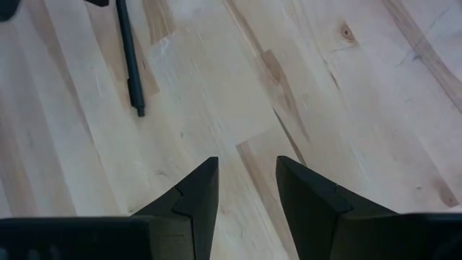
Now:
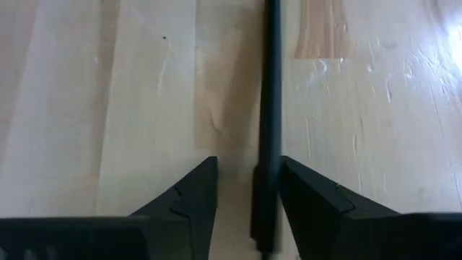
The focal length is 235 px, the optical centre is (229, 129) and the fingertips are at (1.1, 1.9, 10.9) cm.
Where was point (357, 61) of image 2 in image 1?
[181, 29]
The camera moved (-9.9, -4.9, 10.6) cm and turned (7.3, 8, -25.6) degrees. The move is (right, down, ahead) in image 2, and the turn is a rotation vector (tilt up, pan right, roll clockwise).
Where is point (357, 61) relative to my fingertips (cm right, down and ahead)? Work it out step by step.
In image 1: (181, 29)
Lens distortion: small
With the camera's turn undone = (181, 29) rotated by (-7.3, -8, 25.6) degrees = (191, 42)
Disparity in x = 191 - 357 = -166 px
Pixels from centre = 191 - 229 = -38 px
Depth = (focal length · move right - pixels from centre · move ahead) / disparity = (235 · (-9.9) - (-38) · 10.6) / (-166) = (-2326.5 - (-402.8)) / (-166) = -1923.7 / (-166) = 11.6 cm
Right of the camera = (x - centre x) · depth / focal length = (357 - 229) · 11.6 / 235 = 6.3 cm
Down from the camera = (y - centre y) · depth / focal length = (61 - 129) · 11.6 / 235 = -3.4 cm
From the fingertips = (right, down, depth) - fingertips = (6.3, -3.4, 11.6) - (1.1, 1.9, 10.9) = (5.2, -5.3, 0.7) cm
If I closed now, would that point be between the fingertips? no
